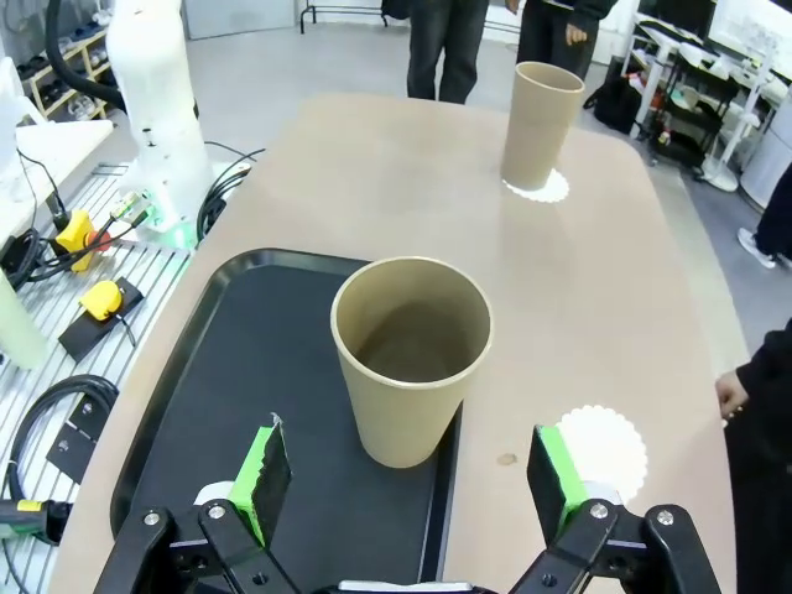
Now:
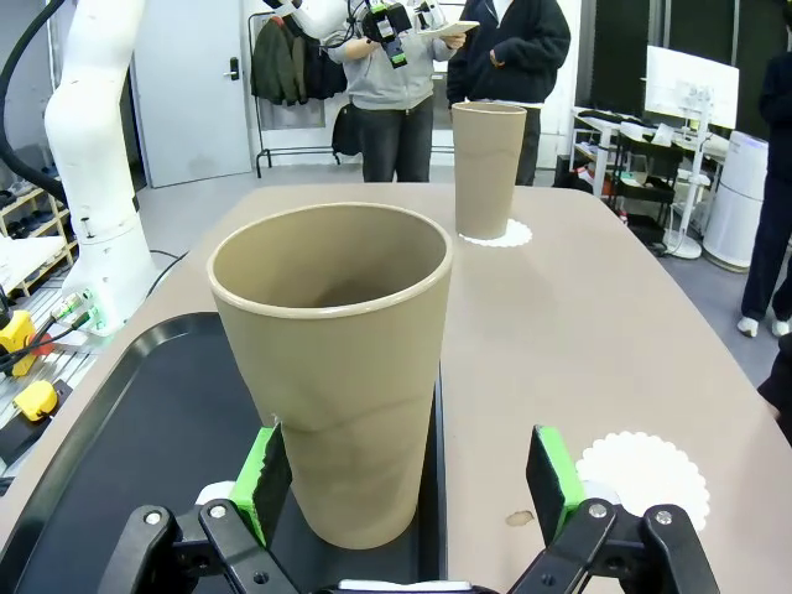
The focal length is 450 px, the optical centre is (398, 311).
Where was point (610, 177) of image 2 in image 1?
[661, 92]
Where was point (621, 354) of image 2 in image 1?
[616, 335]
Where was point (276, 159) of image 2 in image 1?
[321, 15]
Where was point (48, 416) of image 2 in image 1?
[115, 315]
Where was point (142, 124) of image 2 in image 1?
out of view
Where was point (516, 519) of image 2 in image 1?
[505, 459]
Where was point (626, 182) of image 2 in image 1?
[676, 102]
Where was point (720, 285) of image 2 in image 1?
[748, 225]
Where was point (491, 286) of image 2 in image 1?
[523, 245]
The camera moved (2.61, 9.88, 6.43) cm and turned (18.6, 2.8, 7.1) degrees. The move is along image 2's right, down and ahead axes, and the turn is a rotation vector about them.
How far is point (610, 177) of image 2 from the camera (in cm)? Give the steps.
Same point in image 1: (661, 92)
Lens distortion: too large to triangulate
Depth ≈ 248.9 cm
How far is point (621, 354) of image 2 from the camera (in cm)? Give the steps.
Same point in image 1: (616, 335)
Lens distortion: too large to triangulate
Depth ≈ 35.1 cm
